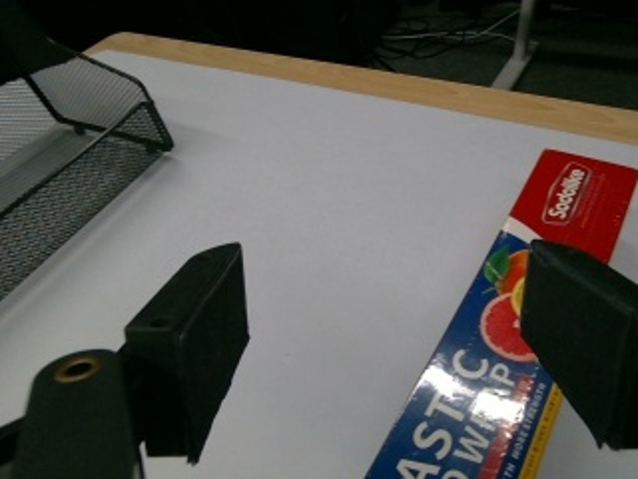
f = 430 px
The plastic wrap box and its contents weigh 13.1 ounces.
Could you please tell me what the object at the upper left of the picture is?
A dark wire mesh tray
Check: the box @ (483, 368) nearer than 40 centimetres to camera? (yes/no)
Yes.
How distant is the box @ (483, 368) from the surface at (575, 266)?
10.7 centimetres
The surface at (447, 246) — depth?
It's 28.8 centimetres away.
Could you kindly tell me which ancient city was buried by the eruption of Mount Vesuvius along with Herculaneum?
Pompeii
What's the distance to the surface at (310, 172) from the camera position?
It's roughly 35.8 centimetres from the lens.
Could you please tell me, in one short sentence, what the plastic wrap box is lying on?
The plastic wrap box is lying on a white tabletop.
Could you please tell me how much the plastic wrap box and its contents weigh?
13.1 ounces
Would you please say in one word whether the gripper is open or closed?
Open
